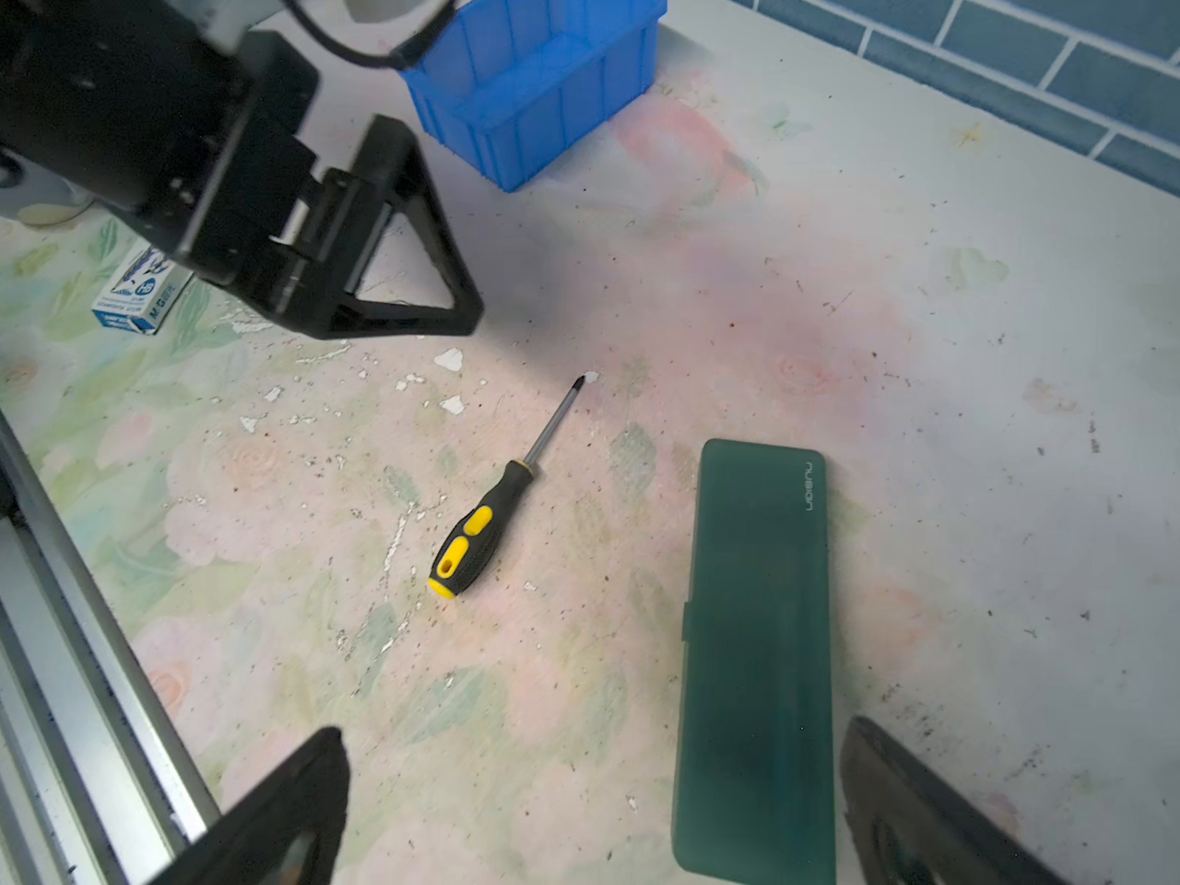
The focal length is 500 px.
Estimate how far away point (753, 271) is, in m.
0.372
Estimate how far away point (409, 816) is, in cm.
24.6
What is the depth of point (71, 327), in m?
0.392
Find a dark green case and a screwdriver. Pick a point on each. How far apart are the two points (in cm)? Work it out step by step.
Dark green case: pixel (752, 806), depth ≈ 21.8 cm
Screwdriver: pixel (467, 551), depth ≈ 27.8 cm
Offset across the image ≈ 16.6 cm
Depth offset = 27.8 - 21.8 = 6.0 cm
Total distance = √(offset across the image² + depth offset²) = √(16.6² + 6.0²) = 17.7 cm
